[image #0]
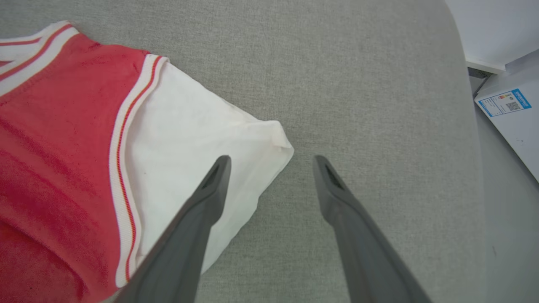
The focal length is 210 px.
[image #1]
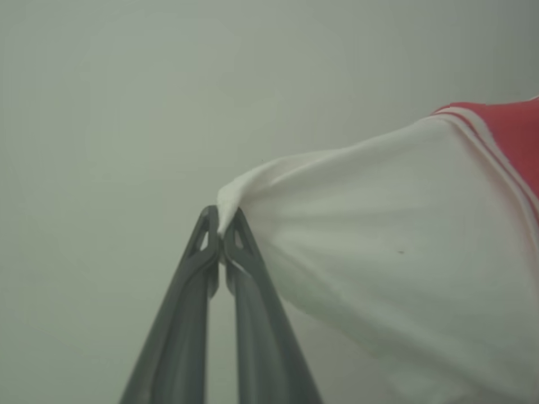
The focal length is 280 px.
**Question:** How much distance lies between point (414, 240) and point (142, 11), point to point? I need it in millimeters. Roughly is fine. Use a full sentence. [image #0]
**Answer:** Measured in 3D, the distance from point (414, 240) to point (142, 11) is 322mm.

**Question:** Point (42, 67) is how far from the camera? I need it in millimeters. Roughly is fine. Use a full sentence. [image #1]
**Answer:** The distance from the camera to point (42, 67) is 351mm.

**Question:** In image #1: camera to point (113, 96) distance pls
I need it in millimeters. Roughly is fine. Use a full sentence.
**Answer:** The camera sees point (113, 96) at a depth of 375mm.

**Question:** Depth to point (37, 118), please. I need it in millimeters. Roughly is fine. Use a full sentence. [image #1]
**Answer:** The estimated depth of point (37, 118) from the camera is 352mm.

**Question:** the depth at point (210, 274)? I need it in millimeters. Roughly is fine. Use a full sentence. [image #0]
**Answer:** The range from the camera to point (210, 274) is 154mm.

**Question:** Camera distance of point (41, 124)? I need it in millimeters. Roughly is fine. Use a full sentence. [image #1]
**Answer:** Measured from the camera, point (41, 124) is 354mm away.

